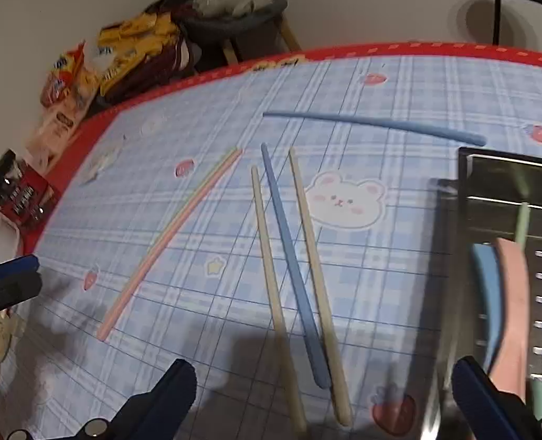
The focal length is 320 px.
The camera is separated from the surface at (531, 116) by 21.3 cm.
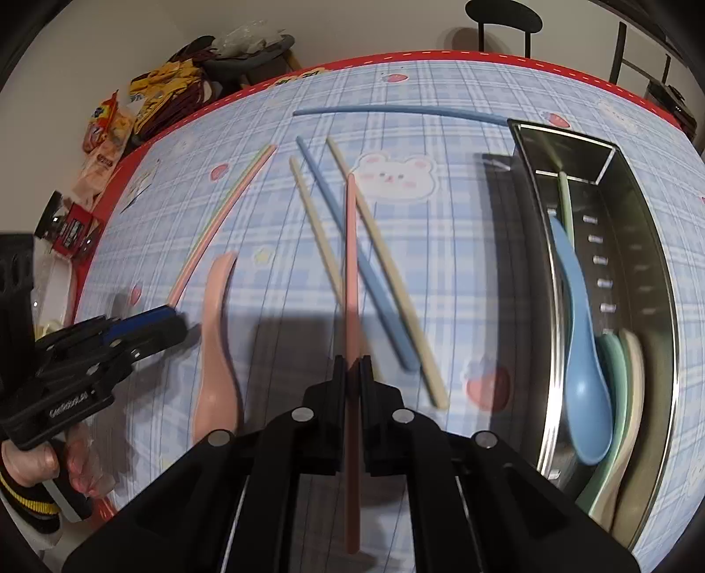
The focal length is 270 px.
The camera is separated from the surface at (308, 228) by 18.4 cm.
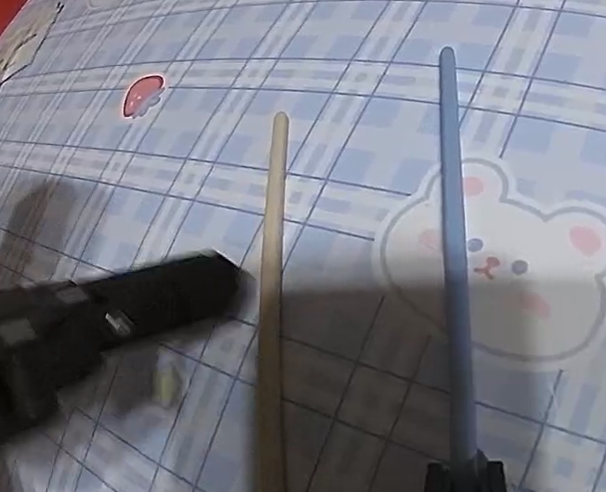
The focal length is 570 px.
The camera is separated from the surface at (104, 183) by 24.3 cm.
